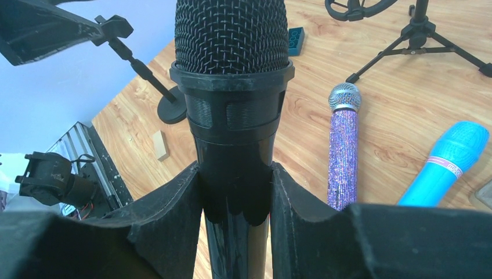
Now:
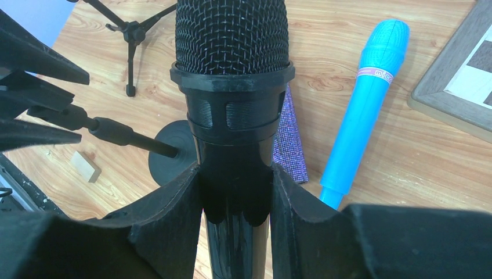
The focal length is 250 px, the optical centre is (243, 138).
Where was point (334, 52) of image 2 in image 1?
[406, 131]
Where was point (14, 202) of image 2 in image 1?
[93, 170]
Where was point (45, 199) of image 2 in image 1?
[116, 176]
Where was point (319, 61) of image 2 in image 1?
[390, 135]
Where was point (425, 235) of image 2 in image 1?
on the gripper
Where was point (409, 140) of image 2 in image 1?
hidden
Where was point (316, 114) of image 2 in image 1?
[376, 181]
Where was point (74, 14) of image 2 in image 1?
hidden
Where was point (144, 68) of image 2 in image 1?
hidden
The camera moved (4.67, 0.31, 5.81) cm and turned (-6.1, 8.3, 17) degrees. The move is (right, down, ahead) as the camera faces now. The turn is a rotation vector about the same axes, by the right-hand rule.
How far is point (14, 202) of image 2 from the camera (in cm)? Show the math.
Match in image 1: (93, 170)
Lens distortion: small
With the camera's turn undone = (93, 170) rotated by (6.1, -8.3, -17) degrees = (57, 197)
Parallax in x = 57 − 14 = 43 px
Pixels from centre = 57 − 243 = -186 px
Depth = (focal length × move right − pixels from centre × move ahead) ÷ parallax = (250 × 4.67 − (-186) × 5.81) ÷ 43 = (1167.5 − (-1080.66)) ÷ 43 = 2248.16 ÷ 43 = 52.3 cm
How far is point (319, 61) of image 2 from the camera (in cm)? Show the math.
Match in image 1: (390, 135)
Lens distortion: small
With the camera's turn undone = (390, 135) rotated by (6.1, -8.3, -17) degrees = (337, 74)
Parallax in x = 337 − 319 = 18 px
Pixels from centre = 337 − 243 = 94 px
Depth = (focal length × move right − pixels from centre × move ahead) ÷ parallax = (250 × 4.67 − 94 × 5.81) ÷ 18 = (1167.5 − 546.14) ÷ 18 = 621.36 ÷ 18 = 34.5 cm
